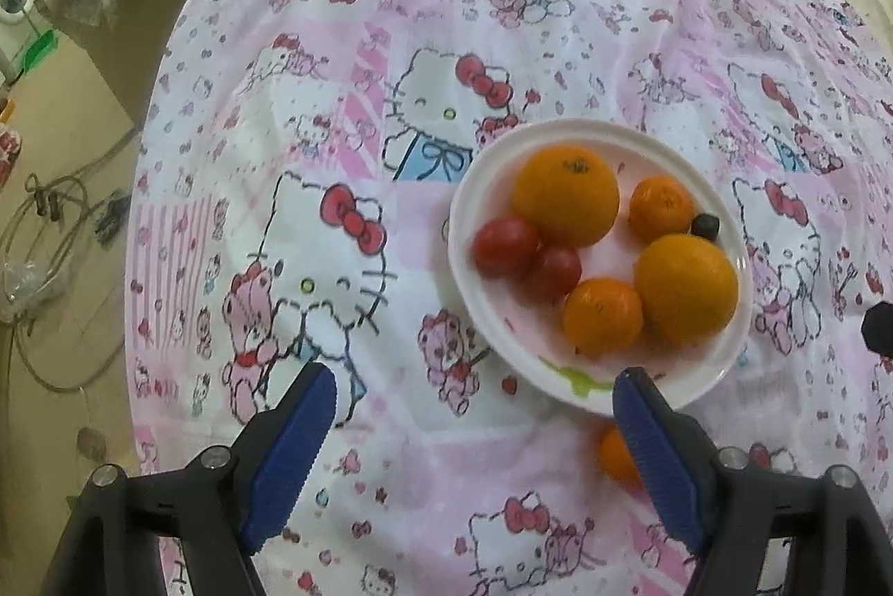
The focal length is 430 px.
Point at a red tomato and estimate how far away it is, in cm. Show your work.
Location: (503, 250)
Edges: (471, 249), (538, 244)
Apparent span = sqrt((538 - 471)**2 + (249 - 244)**2) = 67 px
Real span ~ 3.7 cm
Depth = focal length * real span / apparent span = 430 * 3.7 / 67 = 23.7 cm
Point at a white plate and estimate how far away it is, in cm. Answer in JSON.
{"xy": [522, 334], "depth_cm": 22.3}
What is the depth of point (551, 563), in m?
0.17
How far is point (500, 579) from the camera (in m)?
0.16
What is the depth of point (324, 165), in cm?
23.9
